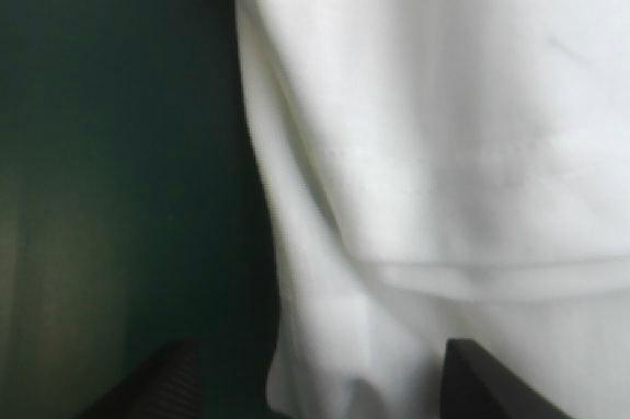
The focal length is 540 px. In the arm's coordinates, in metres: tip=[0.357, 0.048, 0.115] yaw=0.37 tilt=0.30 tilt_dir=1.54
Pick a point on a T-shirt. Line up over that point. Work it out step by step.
T-shirt: pixel (467, 155)
Where the gripper would land: (325, 373)
Error right in the picture ≈ 0.027 m
Error up in the picture ≈ 0.047 m
Picture right, in the arm's axes = (cos(yaw), sin(yaw)) = (cos(0.37), sin(0.37)) = (0.932, 0.362)
Picture up, in the arm's axes = (-sin(yaw), cos(yaw)) = (-0.362, 0.932)
Move = error right × picture right + error up × picture up = 0.027 × (0.932, 0.362) + 0.047 × (-0.362, 0.932) = (0.008, 0.054) m
Goal = tip + move = (0.357, 0.048) + (0.008, 0.054) = (0.365, 0.102) m
Length of the move = √(0.008² + 0.054²) = 0.055 m
Lined up already (within 0.02 m)? 0.055 ≥ 0.02, so no
